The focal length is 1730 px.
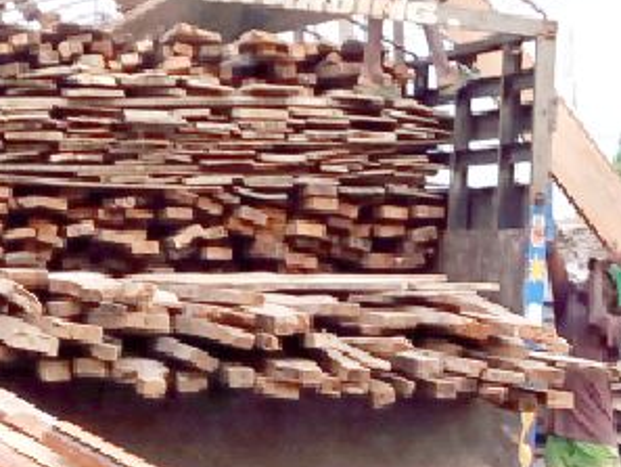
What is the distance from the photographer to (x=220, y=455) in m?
7.59

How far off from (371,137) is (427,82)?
72cm

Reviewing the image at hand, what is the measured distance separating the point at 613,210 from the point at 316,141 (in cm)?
219

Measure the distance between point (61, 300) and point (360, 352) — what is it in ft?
3.94

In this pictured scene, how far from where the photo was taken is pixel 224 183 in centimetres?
824

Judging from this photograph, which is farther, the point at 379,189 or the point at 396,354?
the point at 379,189

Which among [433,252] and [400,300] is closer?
[400,300]

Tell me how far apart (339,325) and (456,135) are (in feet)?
6.31

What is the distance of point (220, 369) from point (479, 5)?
3.84 meters

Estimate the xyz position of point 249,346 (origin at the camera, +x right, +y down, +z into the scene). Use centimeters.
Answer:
(-23, 43, 669)

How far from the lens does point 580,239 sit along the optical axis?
1661cm

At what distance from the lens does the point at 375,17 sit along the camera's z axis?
7.98m

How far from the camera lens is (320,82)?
8683 mm

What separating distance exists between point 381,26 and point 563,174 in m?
1.41

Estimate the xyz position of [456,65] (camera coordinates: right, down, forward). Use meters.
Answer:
(0.73, -0.84, 8.65)

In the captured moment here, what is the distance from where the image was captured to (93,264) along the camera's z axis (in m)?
8.35

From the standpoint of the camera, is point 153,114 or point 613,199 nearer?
point 153,114

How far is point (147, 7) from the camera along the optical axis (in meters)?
9.74

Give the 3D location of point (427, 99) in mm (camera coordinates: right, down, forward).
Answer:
(609, -697, 9029)

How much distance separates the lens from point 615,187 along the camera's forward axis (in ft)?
31.7

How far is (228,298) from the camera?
22.9ft
